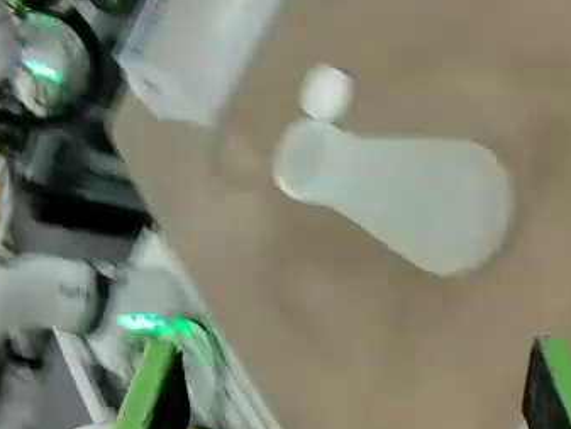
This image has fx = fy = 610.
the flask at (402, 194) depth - 14in.
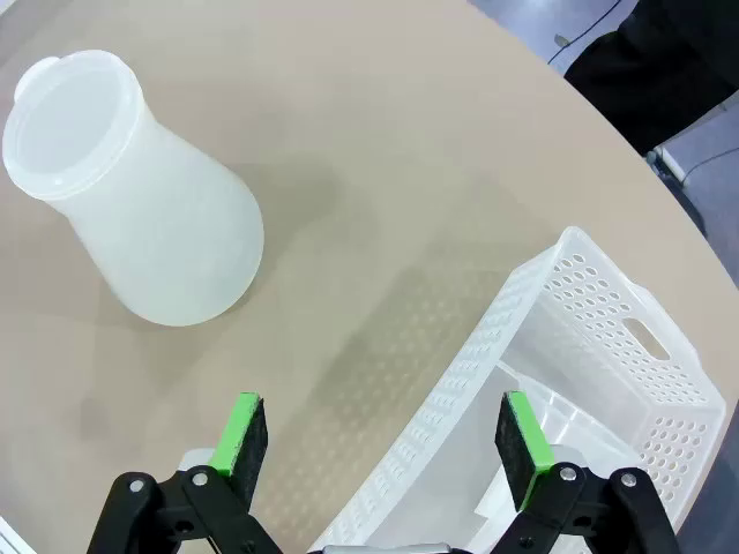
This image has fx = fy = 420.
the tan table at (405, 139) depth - 11in.
